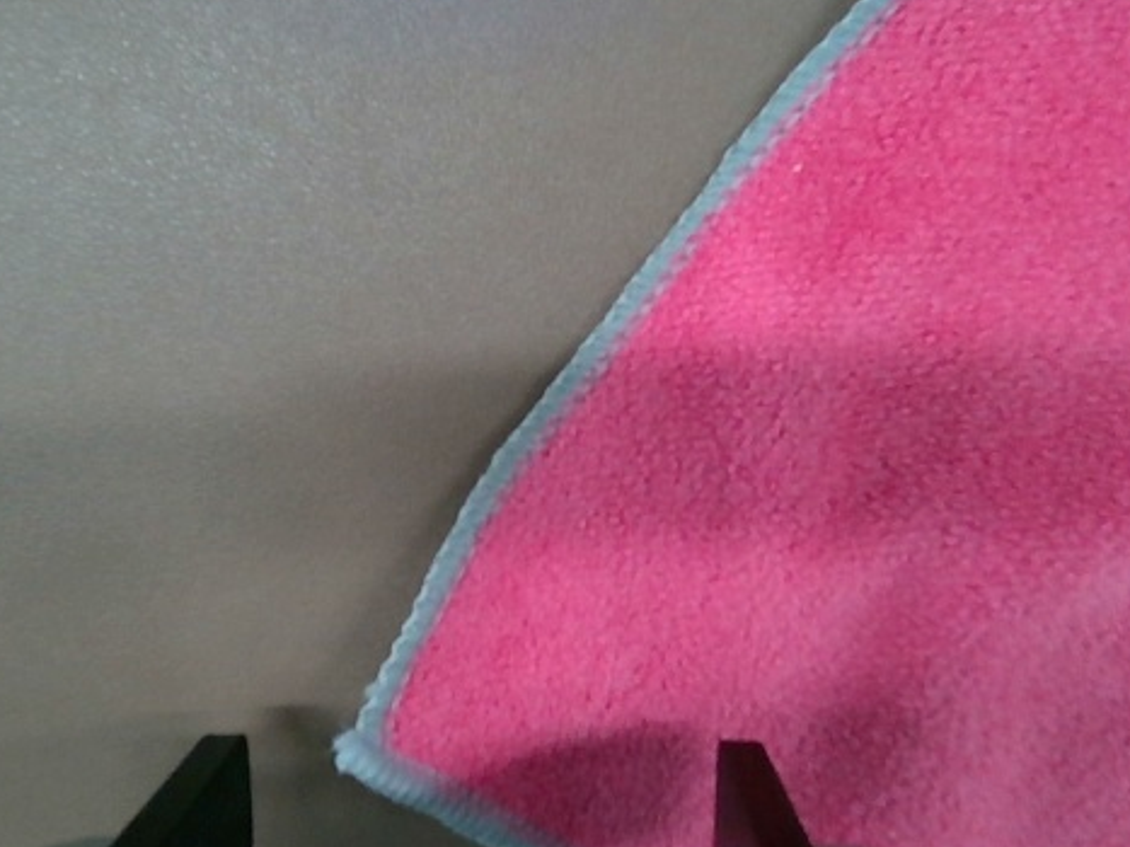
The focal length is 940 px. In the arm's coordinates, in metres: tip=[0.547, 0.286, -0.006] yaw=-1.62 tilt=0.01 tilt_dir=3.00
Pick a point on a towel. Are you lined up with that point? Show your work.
Towel: at (920, 482)
Spot straight below the gripper: (491, 773)
Error right in the image ≈ 0.073 m
Error up in the image ≈ 0.052 m
Image right, in the arm's axes = (cos(yaw), sin(yaw)) = (cos(-1.62), sin(-1.62)) = (-0.049, -0.999)
Image up, in the arm's axes = (-sin(yaw), cos(yaw)) = (0.999, -0.049)
Move = error right × image right + error up × image up = 0.073 × (-0.049, -0.999) + 0.052 × (0.999, -0.049) = (0.048, -0.075) m
Goal = tip + move = (0.547, 0.286) + (0.048, -0.075) = (0.595, 0.211) m
Length of the move = √(0.048² + (-0.075)²) = 0.089 m
Lined up (within 0.02 m)? 0.089 ≥ 0.02, so no
